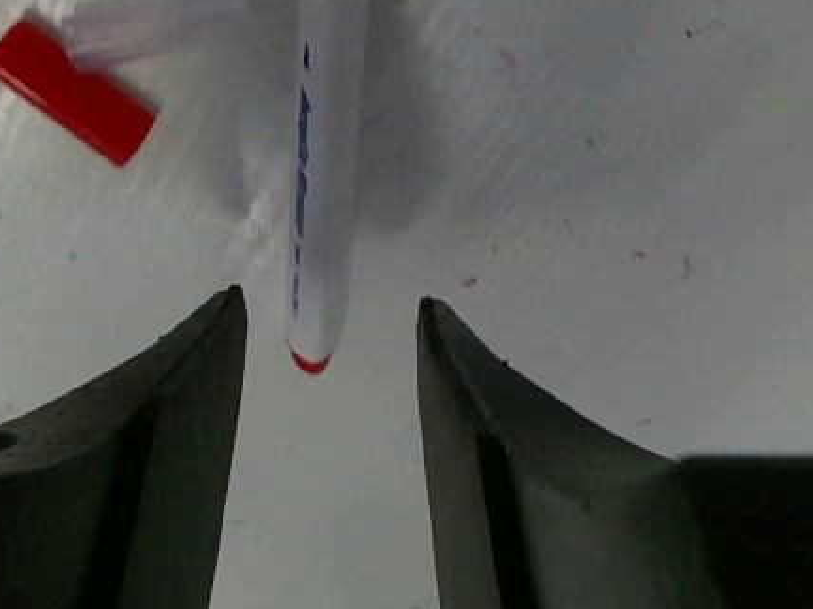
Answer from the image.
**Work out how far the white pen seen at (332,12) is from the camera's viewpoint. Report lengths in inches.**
5.5

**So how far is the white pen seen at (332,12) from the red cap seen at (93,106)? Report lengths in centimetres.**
4.9

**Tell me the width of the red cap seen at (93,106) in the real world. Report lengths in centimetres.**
1.0

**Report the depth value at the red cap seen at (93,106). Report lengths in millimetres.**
139

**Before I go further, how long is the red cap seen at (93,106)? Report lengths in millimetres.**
30

